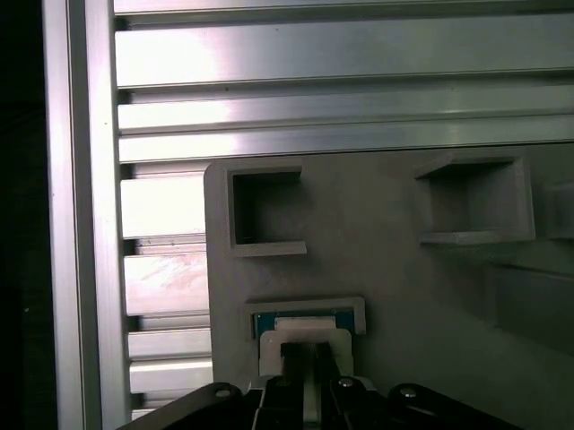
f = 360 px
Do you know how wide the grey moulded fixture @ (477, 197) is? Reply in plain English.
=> The width across the grey moulded fixture @ (477, 197) works out to 4.9 cm.
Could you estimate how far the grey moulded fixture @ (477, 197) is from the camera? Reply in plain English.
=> The depth of the grey moulded fixture @ (477, 197) is 17.4 cm.
